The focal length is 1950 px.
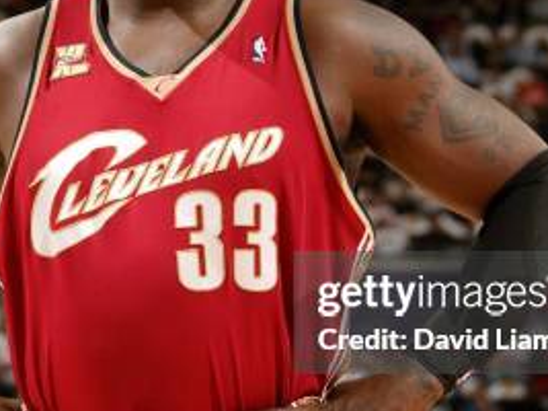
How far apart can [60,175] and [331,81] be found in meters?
0.50

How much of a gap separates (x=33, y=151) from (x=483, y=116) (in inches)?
31.5

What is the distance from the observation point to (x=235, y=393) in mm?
3305

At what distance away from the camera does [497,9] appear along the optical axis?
77.1 feet

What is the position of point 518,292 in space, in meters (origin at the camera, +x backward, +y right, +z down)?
(-3.38, 0.42, 0.15)

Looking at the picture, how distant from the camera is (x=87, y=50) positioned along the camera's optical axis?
11.6 ft

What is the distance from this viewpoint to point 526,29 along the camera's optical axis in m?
22.9

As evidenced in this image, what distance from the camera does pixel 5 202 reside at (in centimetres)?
346

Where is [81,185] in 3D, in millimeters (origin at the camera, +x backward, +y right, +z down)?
(-3367, -334, -34)

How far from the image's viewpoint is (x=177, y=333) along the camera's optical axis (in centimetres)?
328

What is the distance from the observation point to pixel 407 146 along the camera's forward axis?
138 inches

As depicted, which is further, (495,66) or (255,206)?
(495,66)

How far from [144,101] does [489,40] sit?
62.1 feet

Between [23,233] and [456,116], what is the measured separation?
795mm

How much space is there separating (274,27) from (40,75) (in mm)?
435

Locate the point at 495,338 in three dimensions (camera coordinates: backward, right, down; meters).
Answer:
(-3.39, 0.38, 0.23)

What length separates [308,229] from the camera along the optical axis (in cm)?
335

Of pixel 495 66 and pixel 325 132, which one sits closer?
pixel 325 132

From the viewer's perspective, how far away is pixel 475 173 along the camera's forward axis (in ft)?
11.4

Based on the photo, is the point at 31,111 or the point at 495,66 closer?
the point at 31,111

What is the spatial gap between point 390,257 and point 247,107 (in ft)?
2.97
